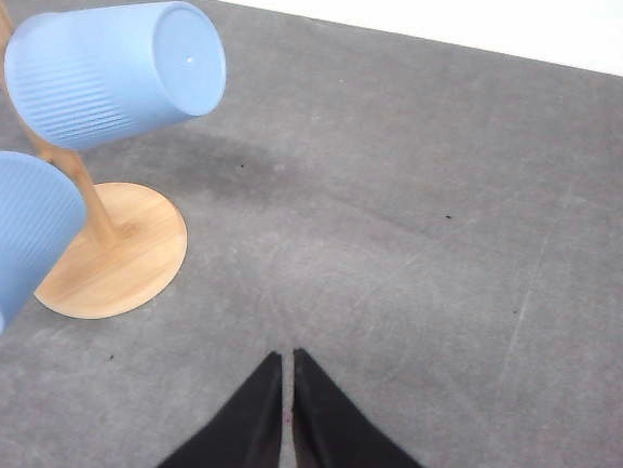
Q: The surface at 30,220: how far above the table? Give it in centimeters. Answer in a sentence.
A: Relative to the table, the height of the surface at 30,220 is 16.7 centimetres.
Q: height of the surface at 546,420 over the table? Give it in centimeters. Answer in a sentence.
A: Relative to the table, the height of the surface at 546,420 is 0.0 centimetres.
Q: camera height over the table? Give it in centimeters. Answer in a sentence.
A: The camera is 40.2 centimetres above the table.
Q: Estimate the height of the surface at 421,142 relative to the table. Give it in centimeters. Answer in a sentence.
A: Measured up from the table, the surface at 421,142 is at 0.0 centimetres.
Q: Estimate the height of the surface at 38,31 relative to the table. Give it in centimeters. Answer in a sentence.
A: Relative to the table, the height of the surface at 38,31 is 24.2 centimetres.
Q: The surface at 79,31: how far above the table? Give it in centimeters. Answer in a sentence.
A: Measured up from the table, the surface at 79,31 is at 24.8 centimetres.
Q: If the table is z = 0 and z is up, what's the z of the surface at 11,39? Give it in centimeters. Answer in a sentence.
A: The surface at 11,39 is 23.6 centimetres above the table.
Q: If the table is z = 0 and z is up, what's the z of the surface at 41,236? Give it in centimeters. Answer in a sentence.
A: Measured up from the table, the surface at 41,236 is at 15.8 centimetres.
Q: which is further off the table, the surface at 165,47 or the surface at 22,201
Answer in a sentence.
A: The one that's higher is the surface at 165,47.
